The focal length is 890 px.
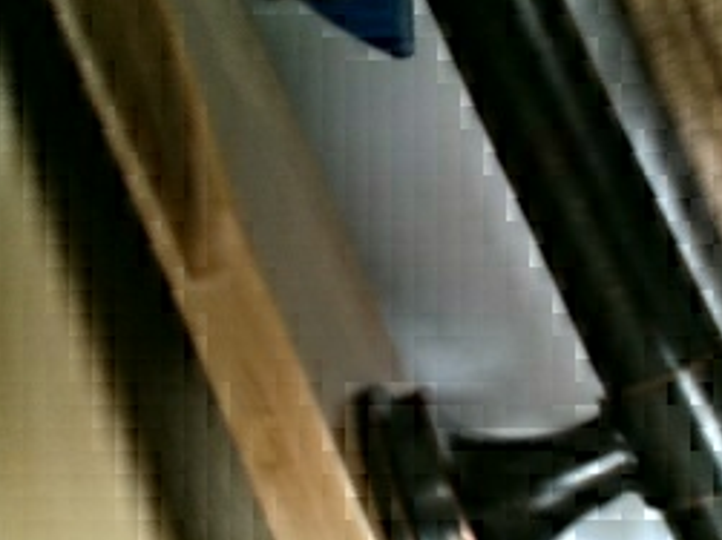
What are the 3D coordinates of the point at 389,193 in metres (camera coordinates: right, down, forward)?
(0.008, -0.020, 0.234)

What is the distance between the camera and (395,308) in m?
0.231

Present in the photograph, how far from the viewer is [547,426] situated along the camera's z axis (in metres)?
0.222

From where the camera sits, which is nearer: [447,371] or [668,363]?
[668,363]

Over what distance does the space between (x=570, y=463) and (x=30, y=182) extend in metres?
0.084

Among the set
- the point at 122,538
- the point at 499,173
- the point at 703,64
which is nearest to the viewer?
the point at 122,538

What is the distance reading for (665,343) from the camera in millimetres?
122

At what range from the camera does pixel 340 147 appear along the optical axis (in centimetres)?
23.6

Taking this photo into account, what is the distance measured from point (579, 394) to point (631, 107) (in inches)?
2.97

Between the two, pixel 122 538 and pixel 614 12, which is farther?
pixel 614 12

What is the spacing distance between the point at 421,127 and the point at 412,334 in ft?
0.179

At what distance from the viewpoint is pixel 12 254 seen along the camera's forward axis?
0.107 meters

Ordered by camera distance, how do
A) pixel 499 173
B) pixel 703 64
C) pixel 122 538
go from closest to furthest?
pixel 122 538 < pixel 703 64 < pixel 499 173

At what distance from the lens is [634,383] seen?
124 mm

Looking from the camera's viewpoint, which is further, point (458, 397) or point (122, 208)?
point (458, 397)

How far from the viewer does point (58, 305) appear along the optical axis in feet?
0.345

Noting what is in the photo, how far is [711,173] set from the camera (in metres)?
0.204

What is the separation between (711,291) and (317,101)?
0.372ft

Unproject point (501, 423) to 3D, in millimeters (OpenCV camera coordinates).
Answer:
(36, 39, 224)

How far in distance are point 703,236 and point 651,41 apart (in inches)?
1.98

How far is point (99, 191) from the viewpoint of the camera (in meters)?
0.113

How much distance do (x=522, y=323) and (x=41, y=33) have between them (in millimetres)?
143

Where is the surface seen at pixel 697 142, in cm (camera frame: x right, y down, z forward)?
(8.0, -3.1, 20.5)
